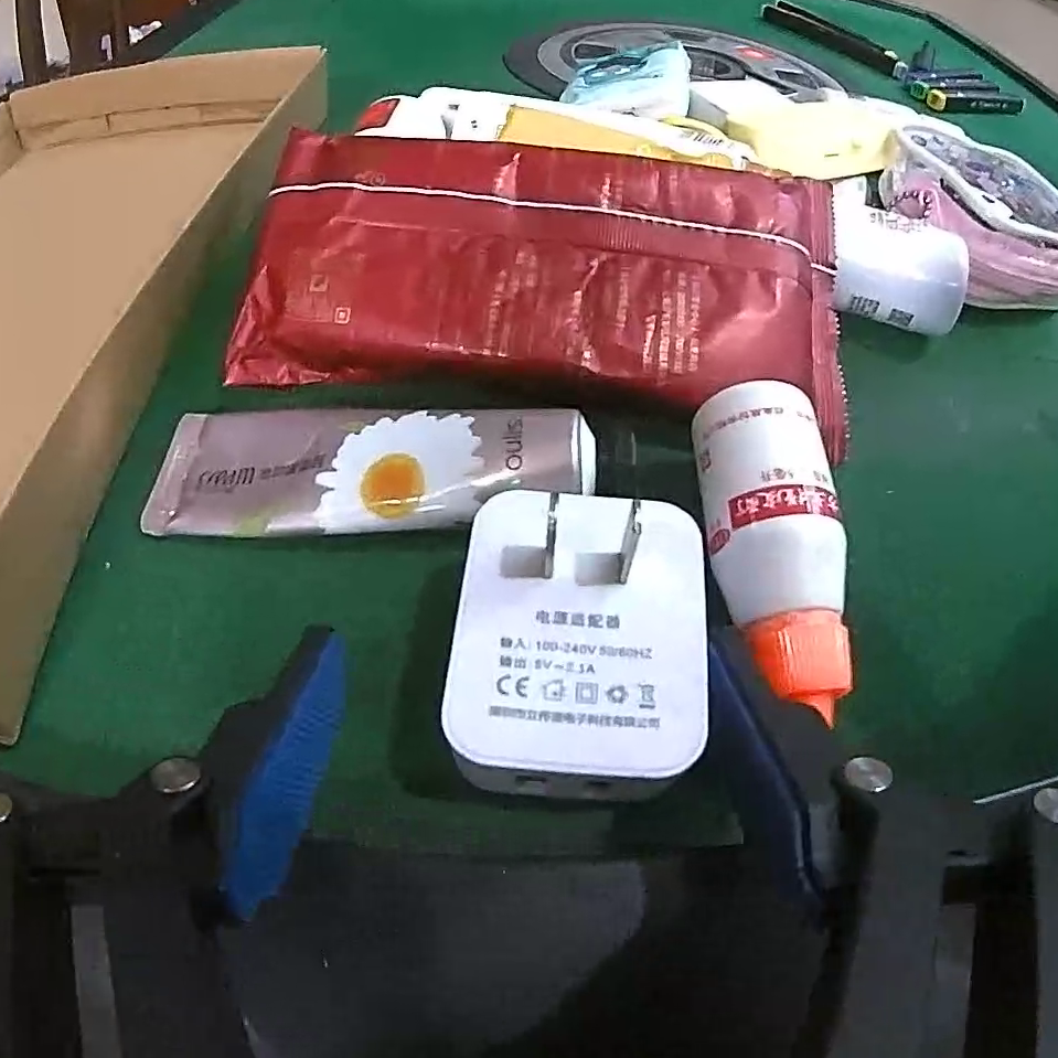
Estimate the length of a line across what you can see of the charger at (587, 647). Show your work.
True size ~ 3.8 cm
Endpoints: (454, 637), (705, 657)
Size in the image = sqrt((705 - 454)**2 + (657 - 637)**2) = 252 px
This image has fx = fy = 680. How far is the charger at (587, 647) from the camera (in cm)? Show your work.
Depth = focal length * true size / size in the image = 680 * 3.8 / 252 = 10.3 cm
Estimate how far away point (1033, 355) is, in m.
0.183
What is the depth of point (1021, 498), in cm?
14.7
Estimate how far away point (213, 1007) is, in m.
0.040
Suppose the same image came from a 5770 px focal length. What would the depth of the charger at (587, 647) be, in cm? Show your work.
Depth = focal length * true size / size in the image = 5770 * 3.8 / 252 = 87.0 cm
